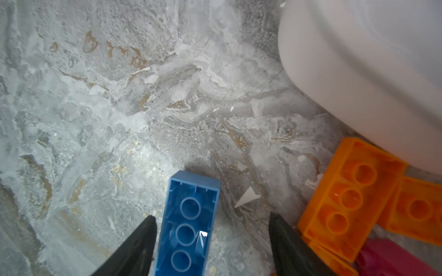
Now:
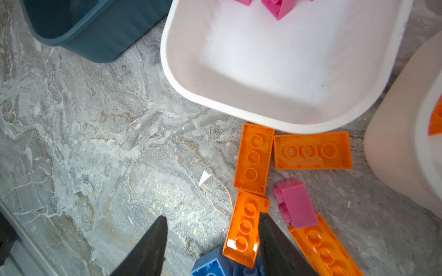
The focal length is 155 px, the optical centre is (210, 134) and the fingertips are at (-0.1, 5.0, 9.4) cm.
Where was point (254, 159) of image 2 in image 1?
[352, 202]
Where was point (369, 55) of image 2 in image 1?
out of view
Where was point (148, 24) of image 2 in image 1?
out of view
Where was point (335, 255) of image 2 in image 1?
out of view
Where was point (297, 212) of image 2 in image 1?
out of view
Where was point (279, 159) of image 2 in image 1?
[395, 215]
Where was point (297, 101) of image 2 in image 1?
out of view
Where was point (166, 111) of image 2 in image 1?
[208, 69]
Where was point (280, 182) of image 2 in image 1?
[374, 244]
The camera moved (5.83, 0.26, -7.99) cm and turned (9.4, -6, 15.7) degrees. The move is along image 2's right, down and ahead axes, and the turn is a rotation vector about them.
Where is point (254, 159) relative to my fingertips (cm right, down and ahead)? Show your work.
In image 1: (352, 202)
Lens distortion: small
With the camera's turn undone = (352, 202) rotated by (-9.4, 6, -15.7) degrees = (418, 192)
Parallax in x = 418 - 254 = 164 px
Pixels from centre = 418 - 210 = 208 px
Depth = (focal length * move right - pixels from centre * move ahead) / parallax = (155 * 5.83 - 208 * (-7.99)) / 164 = (903.65 - (-1661.92)) / 164 = 2565.57 / 164 = 15.6 cm
Right of the camera: about 4.5 cm
Down from the camera: about 2.3 cm
Offset = (right, down, depth) - fingertips = (4.5, 2.3, 15.6) - (-0.1, 5.0, 9.4) = (4.6, -2.7, 6.2) cm
Would the fingertips close on that exact spot? no
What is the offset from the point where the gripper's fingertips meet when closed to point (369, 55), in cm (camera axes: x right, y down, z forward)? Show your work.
In image 1: out of view, so can't triangulate
Depth by eye: about 10.8 cm
Right of the camera: about 11.2 cm
Down from the camera: about -5.2 cm
Offset = (right, down, depth) - fingertips = (11.2, -5.2, 10.8) - (-0.1, 5.0, 9.4) = (11.3, -10.2, 1.4) cm
Would the fingertips close on that exact spot? no
